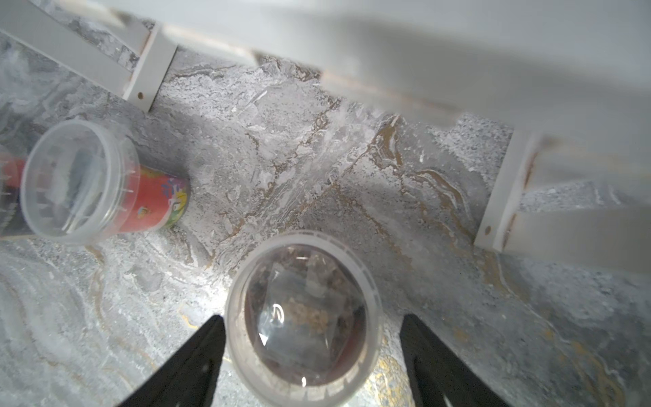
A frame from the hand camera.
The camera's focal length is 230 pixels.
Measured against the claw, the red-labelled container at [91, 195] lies left.
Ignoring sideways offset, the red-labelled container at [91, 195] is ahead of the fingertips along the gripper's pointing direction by 2 in.
